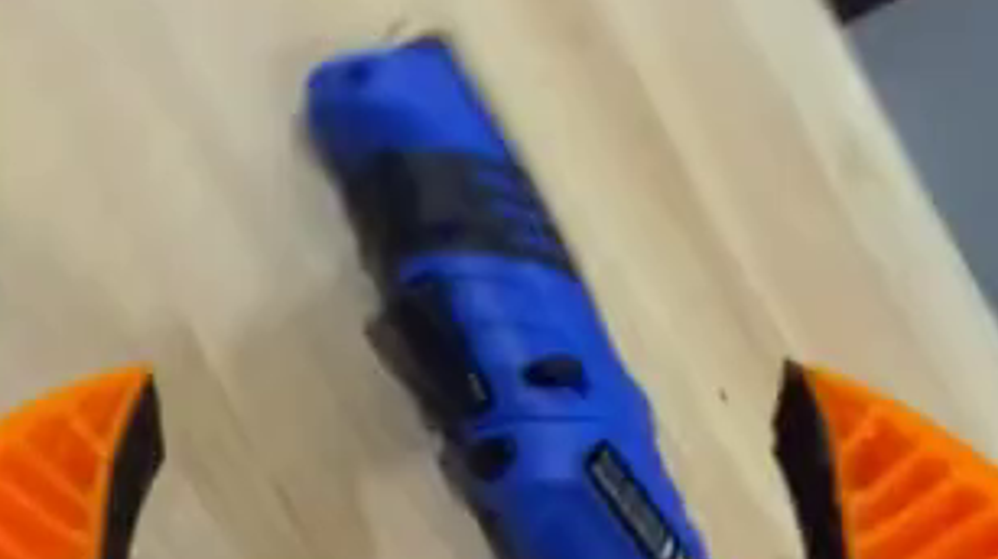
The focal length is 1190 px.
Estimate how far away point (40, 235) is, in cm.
28.1
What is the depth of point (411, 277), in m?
0.282
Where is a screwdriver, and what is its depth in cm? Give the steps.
Pixel: (531, 479)
Endpoints: (449, 474), (631, 379)
Apparent size = √((631 − 449)² + (474 − 379)²) = 205 px
True size ≈ 5.0 cm
Depth = focal length × true size ÷ apparent size = 1190 × 5.0 ÷ 205 = 29.0 cm
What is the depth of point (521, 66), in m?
0.358
